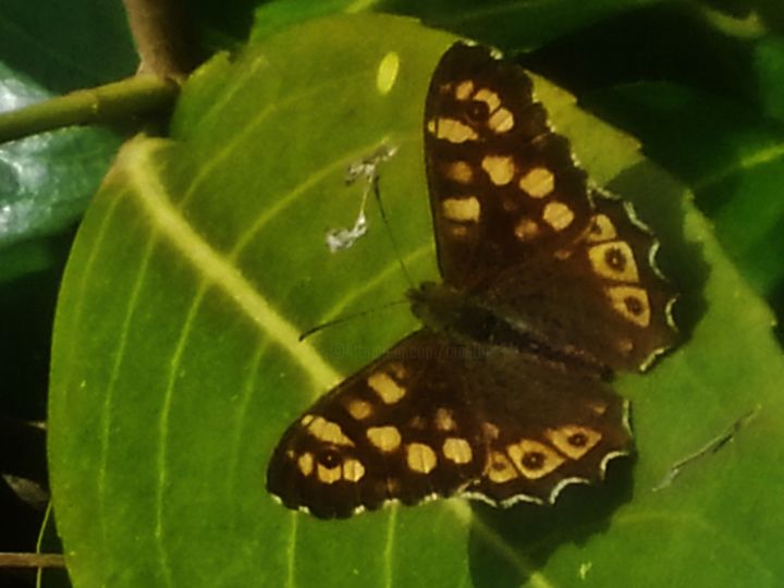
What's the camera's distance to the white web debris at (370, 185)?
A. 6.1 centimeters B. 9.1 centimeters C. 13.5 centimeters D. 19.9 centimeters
D. 19.9 centimeters
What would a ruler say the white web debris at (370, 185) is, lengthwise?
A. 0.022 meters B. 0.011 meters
B. 0.011 meters
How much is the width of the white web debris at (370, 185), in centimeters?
0.3 centimeters.
